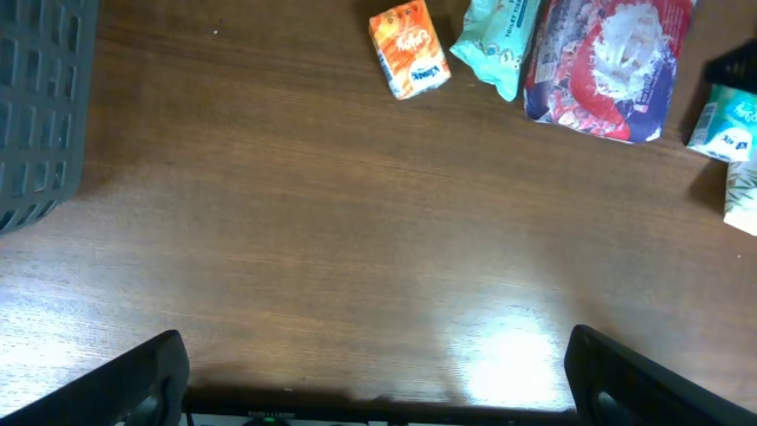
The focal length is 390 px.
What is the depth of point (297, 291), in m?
0.384
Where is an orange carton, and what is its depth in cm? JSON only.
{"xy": [409, 47], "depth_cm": 34.4}
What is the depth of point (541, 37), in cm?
35.7
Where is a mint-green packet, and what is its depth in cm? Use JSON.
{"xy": [503, 43], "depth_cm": 33.8}
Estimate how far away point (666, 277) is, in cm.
44.8
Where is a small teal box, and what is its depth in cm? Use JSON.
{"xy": [723, 124], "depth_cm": 39.6}
